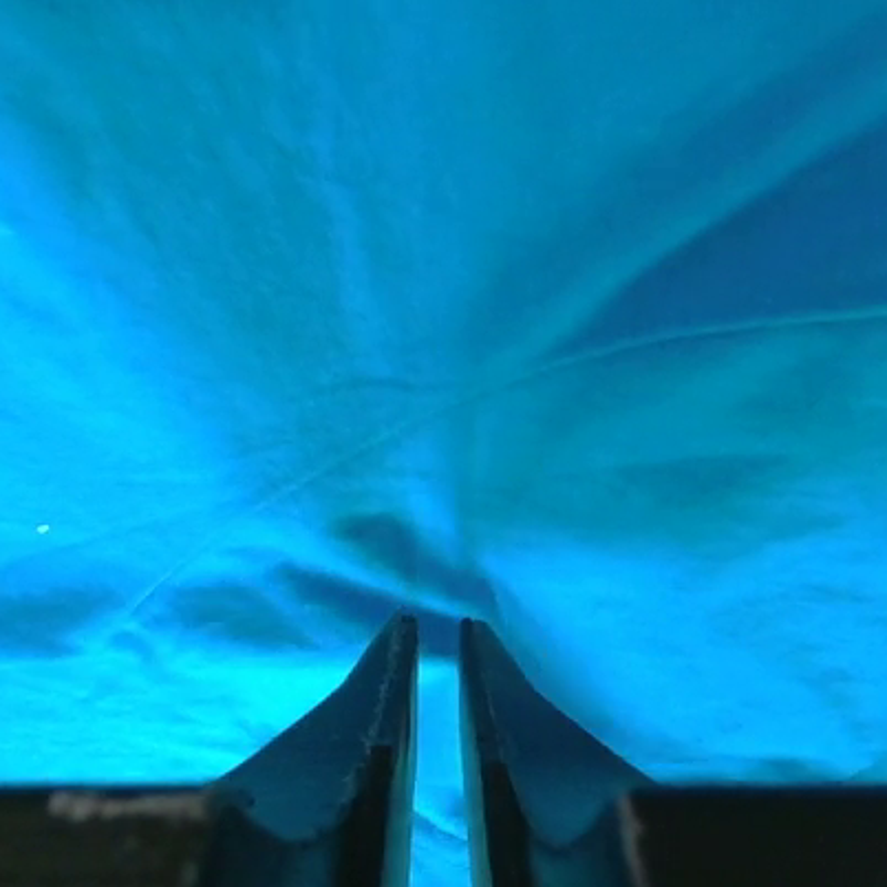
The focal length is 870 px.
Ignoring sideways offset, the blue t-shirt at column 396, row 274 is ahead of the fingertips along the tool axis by 1.1 cm.
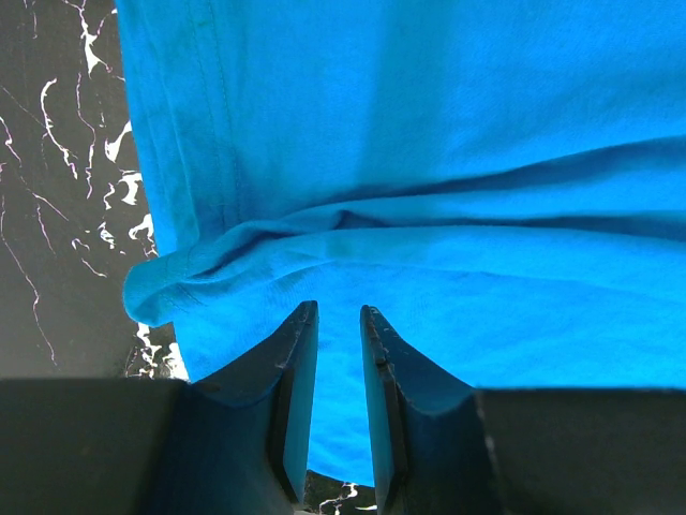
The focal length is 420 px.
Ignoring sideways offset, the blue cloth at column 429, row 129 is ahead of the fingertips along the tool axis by 4.3 cm.
